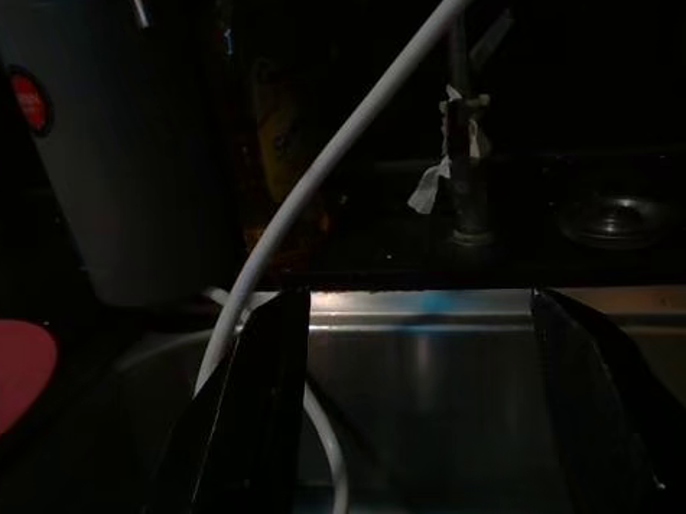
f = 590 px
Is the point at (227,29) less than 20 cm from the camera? No
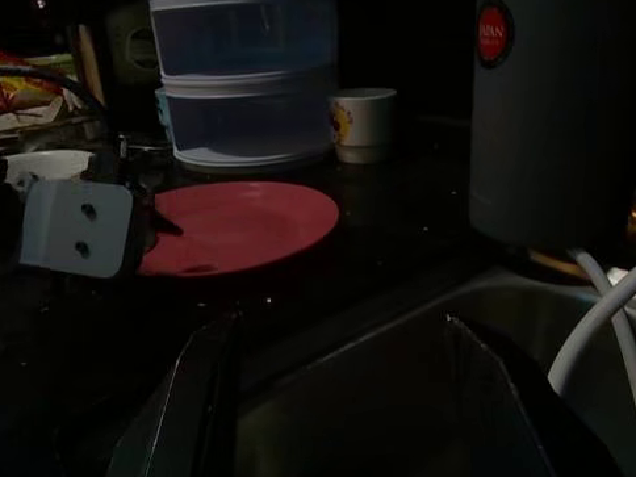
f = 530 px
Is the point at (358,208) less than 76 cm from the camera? Yes
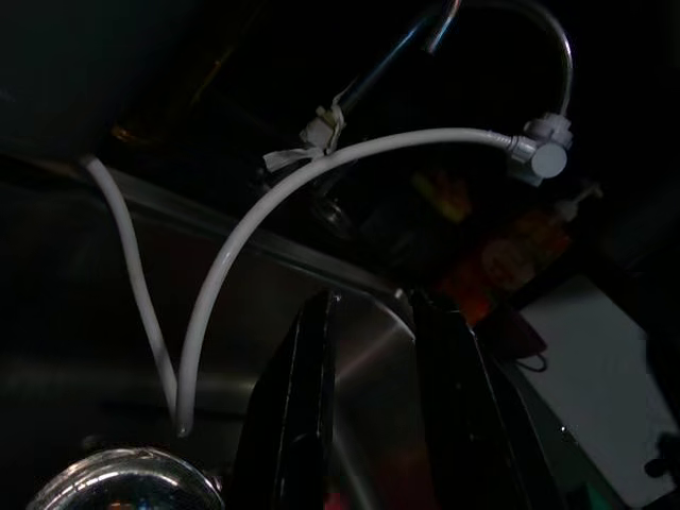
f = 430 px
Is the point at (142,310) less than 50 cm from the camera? Yes
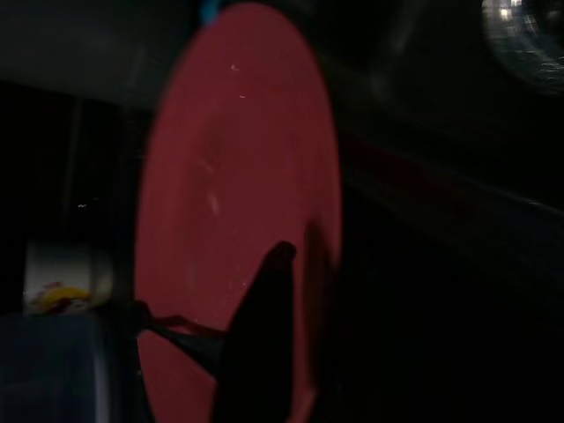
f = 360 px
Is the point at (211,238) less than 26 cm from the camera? Yes
